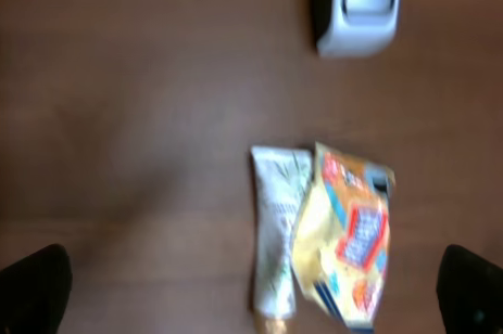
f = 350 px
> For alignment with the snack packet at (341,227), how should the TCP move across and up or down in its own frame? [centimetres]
Shift 11.3 cm to the right and 21.0 cm down.
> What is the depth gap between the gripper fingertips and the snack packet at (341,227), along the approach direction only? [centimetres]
About 26.5 cm.
